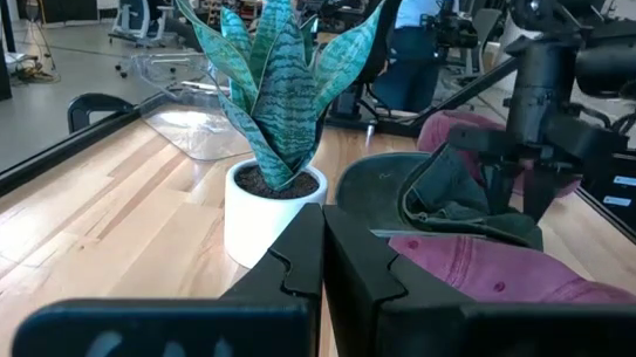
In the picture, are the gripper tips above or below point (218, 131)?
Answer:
In the picture, the gripper tips are below point (218, 131).
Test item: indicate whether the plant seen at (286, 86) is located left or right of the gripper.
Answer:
Left, judging by the image.
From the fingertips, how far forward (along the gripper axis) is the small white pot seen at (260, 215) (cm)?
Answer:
The small white pot seen at (260, 215): 20.5 cm.
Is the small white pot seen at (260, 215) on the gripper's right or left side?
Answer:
That's left.
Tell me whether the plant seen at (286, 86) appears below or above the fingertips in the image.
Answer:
The plant seen at (286, 86) appears above the fingertips in the image.
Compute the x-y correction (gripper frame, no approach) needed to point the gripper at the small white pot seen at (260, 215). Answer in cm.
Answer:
You'd move 4.0 cm to the left and 10.8 cm down.
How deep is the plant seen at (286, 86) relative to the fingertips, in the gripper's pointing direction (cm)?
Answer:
20.6 cm along the approach axis.
